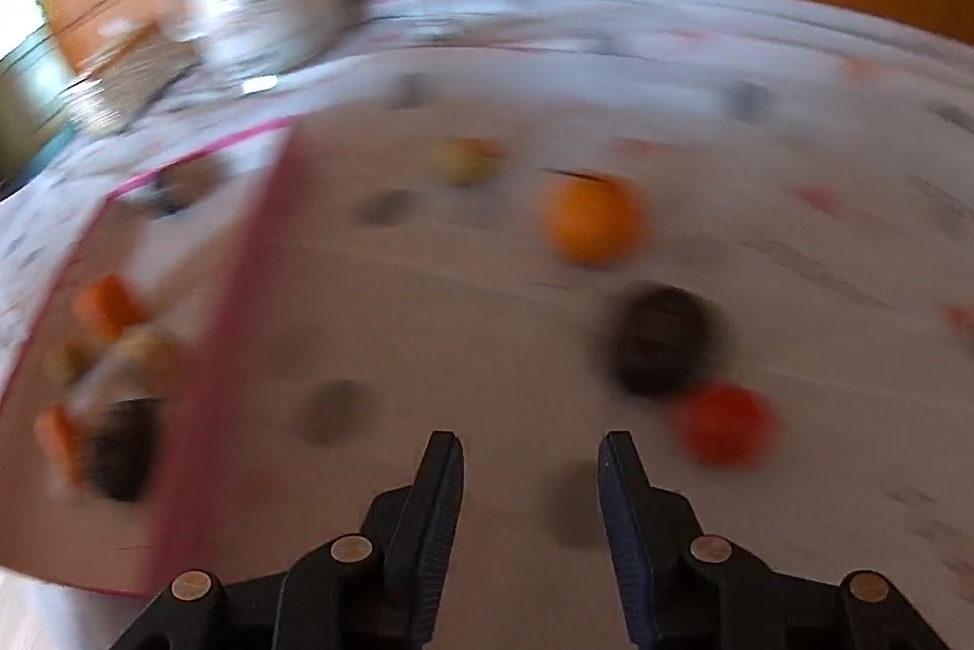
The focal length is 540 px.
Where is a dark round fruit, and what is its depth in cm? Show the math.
Position in the image: (664, 338)
Edges: (647, 398), (680, 290)
Size in the image = sqrt((680 - 647)**2 + (398 - 290)**2) = 113 px
True size ~ 4.0 cm
Distance from the camera = focal length * true size / size in the image = 540 * 4.0 / 113 = 19.1 cm
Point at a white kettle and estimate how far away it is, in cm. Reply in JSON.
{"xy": [260, 4], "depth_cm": 39.3}
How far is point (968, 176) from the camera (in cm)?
22.6
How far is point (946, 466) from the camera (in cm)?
14.5
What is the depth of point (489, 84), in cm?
33.1
